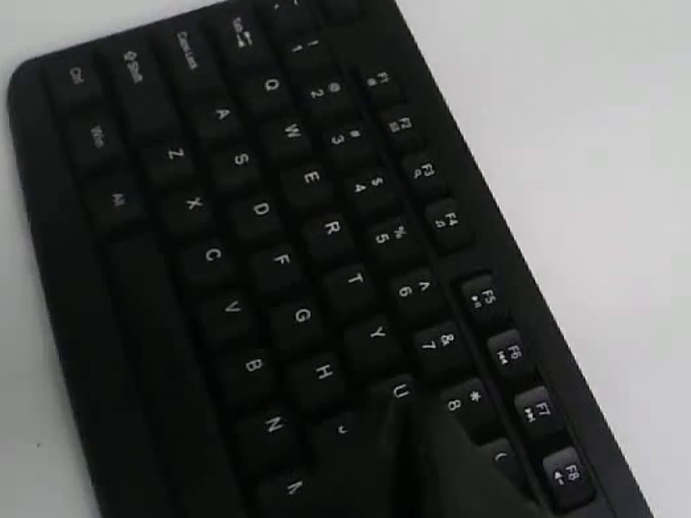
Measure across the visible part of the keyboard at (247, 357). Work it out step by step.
Actual size ≈ 14.6 cm
Endpoints: (73, 409), (530, 274)
Size in pixels = √((530 − 73)² + (409 − 274)²) = 477 px
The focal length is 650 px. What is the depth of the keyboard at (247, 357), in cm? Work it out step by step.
Distance = focal length × actual size ÷ size in pixels = 650 × 14.6 ÷ 477 = 19.9 cm
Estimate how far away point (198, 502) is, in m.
0.182
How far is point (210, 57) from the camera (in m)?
0.226
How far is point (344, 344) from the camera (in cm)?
19.9
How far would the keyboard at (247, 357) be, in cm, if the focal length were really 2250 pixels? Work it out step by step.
Distance = focal length × actual size ÷ size in pixels = 2250 × 14.6 ÷ 477 = 68.9 cm
